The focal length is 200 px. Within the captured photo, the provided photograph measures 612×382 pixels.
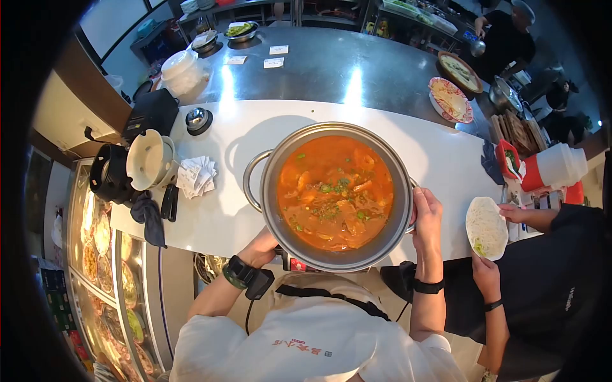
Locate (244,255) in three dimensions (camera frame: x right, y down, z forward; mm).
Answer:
(-143, 113, 335)

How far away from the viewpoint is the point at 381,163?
36.4 cm

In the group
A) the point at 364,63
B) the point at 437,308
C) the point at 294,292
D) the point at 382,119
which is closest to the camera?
the point at 437,308

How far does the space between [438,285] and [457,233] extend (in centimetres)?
29.7

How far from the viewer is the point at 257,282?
319 millimetres

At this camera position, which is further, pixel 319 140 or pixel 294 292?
pixel 294 292

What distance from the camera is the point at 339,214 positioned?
1.114 ft

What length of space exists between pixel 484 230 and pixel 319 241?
0.472 metres

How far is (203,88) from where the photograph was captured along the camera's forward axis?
0.578m

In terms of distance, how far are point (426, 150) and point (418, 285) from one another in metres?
0.663

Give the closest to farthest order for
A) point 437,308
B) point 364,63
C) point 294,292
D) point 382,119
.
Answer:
point 437,308 < point 294,292 < point 382,119 < point 364,63

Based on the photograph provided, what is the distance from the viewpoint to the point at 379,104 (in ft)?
1.984

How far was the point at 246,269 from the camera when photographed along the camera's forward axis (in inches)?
13.09

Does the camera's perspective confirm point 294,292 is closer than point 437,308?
No

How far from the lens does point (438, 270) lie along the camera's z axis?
29.6 cm

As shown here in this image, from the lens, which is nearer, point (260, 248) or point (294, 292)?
point (260, 248)

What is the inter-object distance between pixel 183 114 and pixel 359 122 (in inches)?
23.67

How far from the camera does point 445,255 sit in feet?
1.581

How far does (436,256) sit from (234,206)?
0.471m

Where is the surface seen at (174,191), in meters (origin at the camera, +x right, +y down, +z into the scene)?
(-0.405, -0.011, 0.433)

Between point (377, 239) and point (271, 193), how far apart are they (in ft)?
0.661

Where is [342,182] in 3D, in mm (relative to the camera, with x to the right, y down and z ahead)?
(38, -23, 351)

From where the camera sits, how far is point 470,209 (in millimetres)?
452
